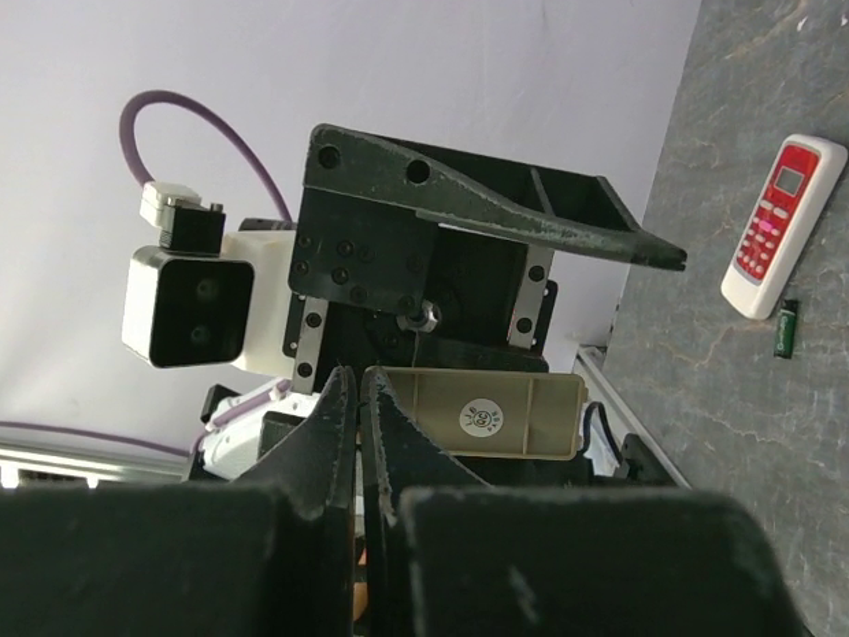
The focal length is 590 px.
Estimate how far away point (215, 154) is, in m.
0.76
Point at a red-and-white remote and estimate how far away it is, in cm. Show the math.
Pixel: (781, 226)
Endpoints: (736, 310), (821, 138)
Span in pixels = √((821 - 736)² + (310 - 138)²) = 192 px
Actual span ≈ 13.4 cm
Distance = focal length × actual span / span in pixels = 590 × 13.4 / 192 = 41.2 cm
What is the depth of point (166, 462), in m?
0.91
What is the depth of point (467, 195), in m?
0.17
